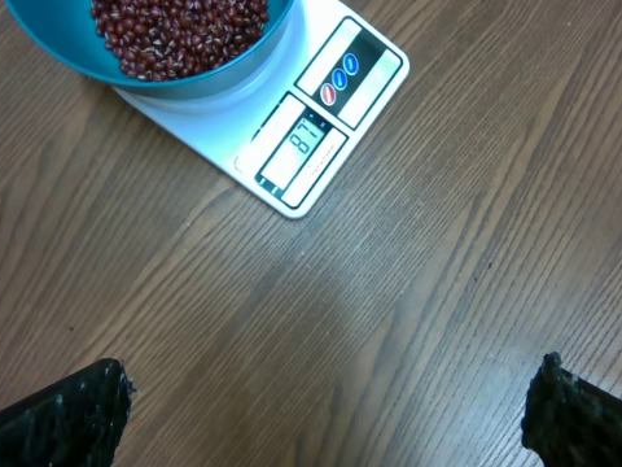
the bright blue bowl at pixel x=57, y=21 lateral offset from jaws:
left 0.161 m
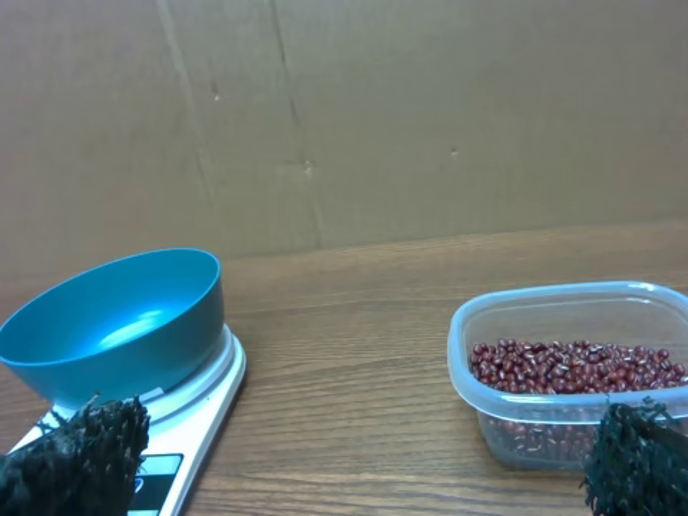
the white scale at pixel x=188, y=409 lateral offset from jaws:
left 0.142 m
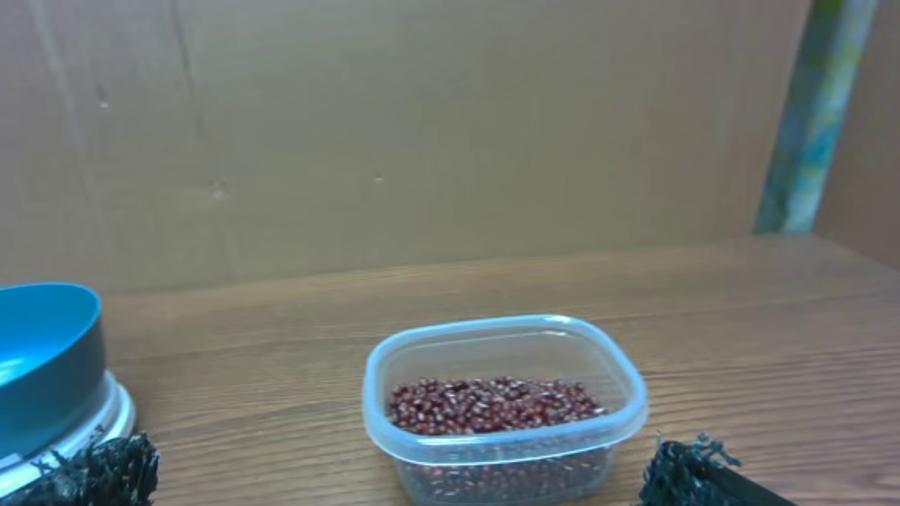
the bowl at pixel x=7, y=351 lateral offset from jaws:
left 0.313 m
